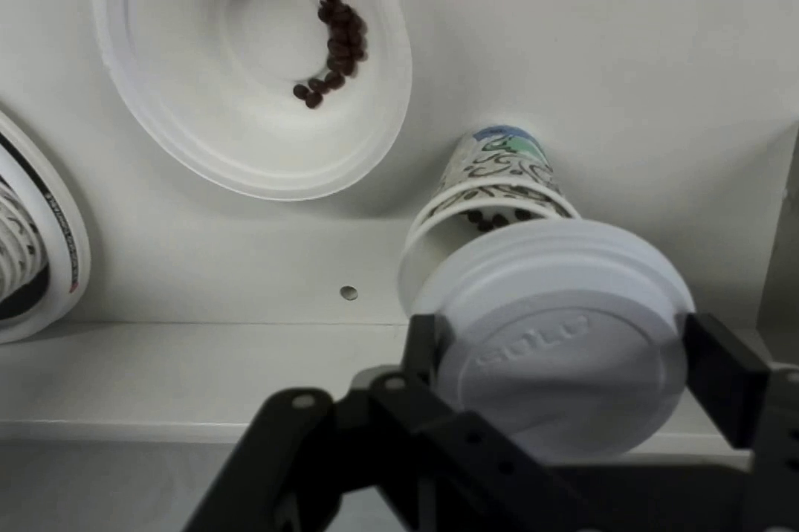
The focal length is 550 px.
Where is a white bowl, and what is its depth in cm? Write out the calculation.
Position in the image: (258, 148)
Edge pixels: (124, 100), (408, 100)
Size in pixels = 408 − 124 = 284 px
Physical size ≈ 14.8 cm
Depth = focal length × physical size ÷ size in pixels = 550 × 14.8 ÷ 284 = 28.7 cm
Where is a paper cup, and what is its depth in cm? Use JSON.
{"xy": [495, 160], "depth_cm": 25.9}
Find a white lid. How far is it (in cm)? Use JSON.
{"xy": [561, 357], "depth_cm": 14.5}
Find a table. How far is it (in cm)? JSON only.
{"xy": [650, 60], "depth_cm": 30.6}
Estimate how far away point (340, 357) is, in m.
0.41
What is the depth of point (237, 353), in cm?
41.8
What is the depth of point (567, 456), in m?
0.16
